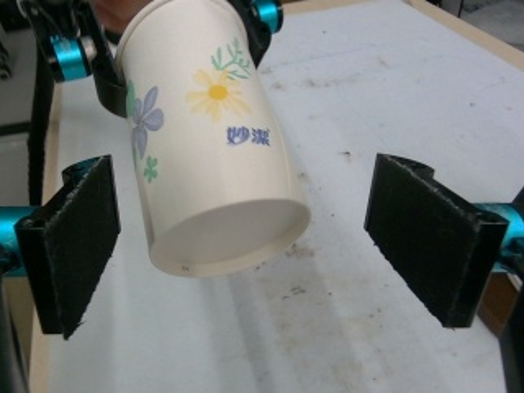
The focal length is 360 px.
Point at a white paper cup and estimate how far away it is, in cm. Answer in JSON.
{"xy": [225, 210], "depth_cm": 10.1}
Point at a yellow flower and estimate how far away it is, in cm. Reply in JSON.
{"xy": [218, 99], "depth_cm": 11.0}
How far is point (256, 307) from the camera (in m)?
0.228
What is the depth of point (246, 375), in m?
0.201
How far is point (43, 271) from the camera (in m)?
0.068
